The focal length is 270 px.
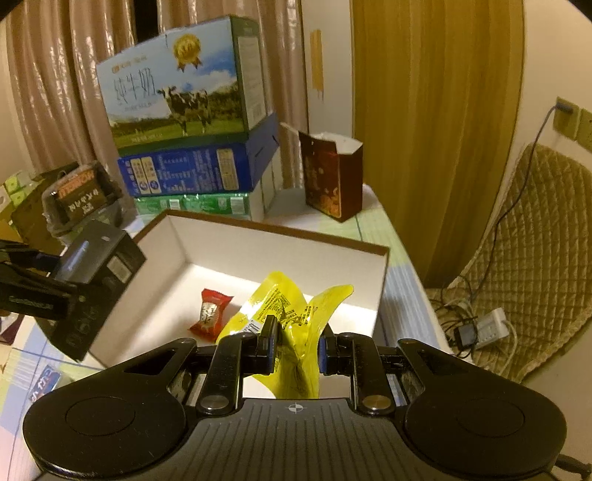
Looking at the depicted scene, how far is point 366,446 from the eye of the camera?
4.3cm

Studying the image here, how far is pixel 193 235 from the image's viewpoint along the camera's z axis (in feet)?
1.452

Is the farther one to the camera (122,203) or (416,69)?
(122,203)

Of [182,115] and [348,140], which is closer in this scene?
[182,115]

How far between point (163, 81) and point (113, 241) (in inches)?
12.08

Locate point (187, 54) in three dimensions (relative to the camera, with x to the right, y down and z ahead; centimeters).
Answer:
(-16.2, -30.3, 31.0)

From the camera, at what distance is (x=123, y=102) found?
37.2 centimetres

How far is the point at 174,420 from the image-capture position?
0.047 metres

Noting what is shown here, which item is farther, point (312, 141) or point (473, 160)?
point (473, 160)

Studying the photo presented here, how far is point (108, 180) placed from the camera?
55.6 centimetres

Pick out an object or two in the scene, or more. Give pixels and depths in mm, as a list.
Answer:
- yellow snack packet (292, 315): 129 mm
- stacked milk cartons (178, 85): 349 mm
- red candy (209, 315): 378 mm
- open brown box (281, 237): 372 mm

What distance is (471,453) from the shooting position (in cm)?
3.5

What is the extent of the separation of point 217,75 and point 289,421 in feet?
1.423

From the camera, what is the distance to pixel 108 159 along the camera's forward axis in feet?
4.216

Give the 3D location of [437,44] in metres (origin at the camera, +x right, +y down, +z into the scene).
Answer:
(0.347, -0.519, 0.460)

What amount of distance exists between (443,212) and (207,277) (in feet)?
2.332

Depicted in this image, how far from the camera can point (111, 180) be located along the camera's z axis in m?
0.568

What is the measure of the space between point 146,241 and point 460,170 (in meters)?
0.805
